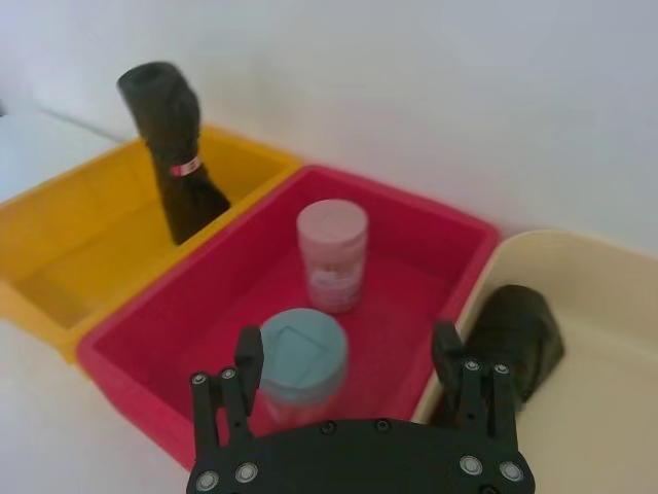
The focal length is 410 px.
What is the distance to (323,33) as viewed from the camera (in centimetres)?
30.8

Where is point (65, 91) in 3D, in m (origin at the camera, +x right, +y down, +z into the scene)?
(-0.373, -0.219, 0.562)

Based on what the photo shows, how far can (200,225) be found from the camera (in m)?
0.36

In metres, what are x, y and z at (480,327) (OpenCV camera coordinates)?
(0.102, 0.055, 0.275)

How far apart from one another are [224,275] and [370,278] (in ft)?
0.41

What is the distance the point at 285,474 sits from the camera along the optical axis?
9.9cm

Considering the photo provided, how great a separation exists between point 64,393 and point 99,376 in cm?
9.6

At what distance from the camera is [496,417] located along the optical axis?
130 millimetres

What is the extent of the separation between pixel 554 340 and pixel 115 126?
0.56 meters

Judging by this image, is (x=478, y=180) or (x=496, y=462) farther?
(x=478, y=180)

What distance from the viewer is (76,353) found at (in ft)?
0.74

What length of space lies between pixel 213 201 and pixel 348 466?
0.30 m

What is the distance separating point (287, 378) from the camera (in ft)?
0.65

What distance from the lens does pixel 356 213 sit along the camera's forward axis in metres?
0.29

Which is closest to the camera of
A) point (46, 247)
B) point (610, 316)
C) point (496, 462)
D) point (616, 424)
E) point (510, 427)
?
point (496, 462)

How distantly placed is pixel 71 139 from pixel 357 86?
0.45 meters

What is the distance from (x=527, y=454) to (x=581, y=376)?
0.08 meters

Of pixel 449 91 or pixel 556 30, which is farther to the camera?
pixel 449 91

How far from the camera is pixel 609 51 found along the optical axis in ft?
0.73

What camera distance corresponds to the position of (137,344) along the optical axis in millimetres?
258

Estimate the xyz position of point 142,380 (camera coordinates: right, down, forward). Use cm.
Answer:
(-12.8, 9.1, 27.3)

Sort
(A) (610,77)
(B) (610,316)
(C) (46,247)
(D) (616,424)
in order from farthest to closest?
1. (C) (46,247)
2. (B) (610,316)
3. (D) (616,424)
4. (A) (610,77)

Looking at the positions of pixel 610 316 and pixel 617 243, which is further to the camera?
pixel 610 316
